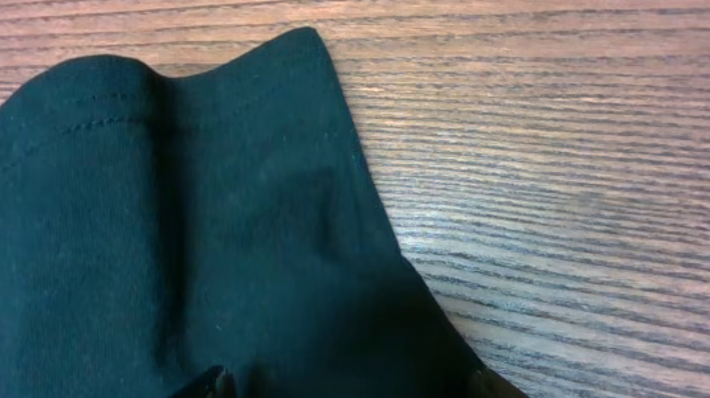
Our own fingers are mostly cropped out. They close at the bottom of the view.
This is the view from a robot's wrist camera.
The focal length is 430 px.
Is the black sleeve at column 167, row 224 left or right of the gripper, and by how much?
a: 4.8 centimeters to the right b: 4.8 centimeters to the left
b
How much does the wrist need to advance for the fingertips to be even with the black sleeve at column 167, row 224?
a: 4.9 centimeters b: 3.3 centimeters
b
How much up or down, in end-effector terms, separates the jaws' aim from the black sleeve at column 167, row 224?
a: 2.6 centimeters up b: 2.6 centimeters down
a
